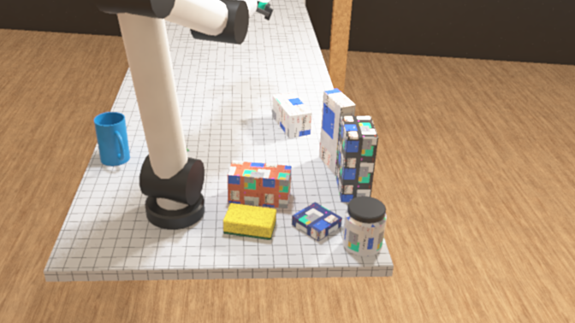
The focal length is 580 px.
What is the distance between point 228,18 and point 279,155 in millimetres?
391

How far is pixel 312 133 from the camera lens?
1553 millimetres

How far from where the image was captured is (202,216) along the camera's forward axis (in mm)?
1216

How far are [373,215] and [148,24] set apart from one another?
1.745 ft

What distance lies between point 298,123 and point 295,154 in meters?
0.098

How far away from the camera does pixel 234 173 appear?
4.062ft

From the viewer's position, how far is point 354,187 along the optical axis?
127.0cm

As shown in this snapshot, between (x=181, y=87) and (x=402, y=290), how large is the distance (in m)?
1.252

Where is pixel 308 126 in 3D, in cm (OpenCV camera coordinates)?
(5.5, -9.2, 153.1)

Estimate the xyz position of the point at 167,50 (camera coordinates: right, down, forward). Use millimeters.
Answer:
(-207, -191, 982)

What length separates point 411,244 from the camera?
263.4 cm

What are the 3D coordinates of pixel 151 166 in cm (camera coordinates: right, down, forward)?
(-27.3, 1.0, 114.7)

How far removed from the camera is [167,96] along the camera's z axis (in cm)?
102.2

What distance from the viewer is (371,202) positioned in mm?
1125

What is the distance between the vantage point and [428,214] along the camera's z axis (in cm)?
283.6

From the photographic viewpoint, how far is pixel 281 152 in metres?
1.464

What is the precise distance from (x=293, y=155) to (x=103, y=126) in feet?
1.539
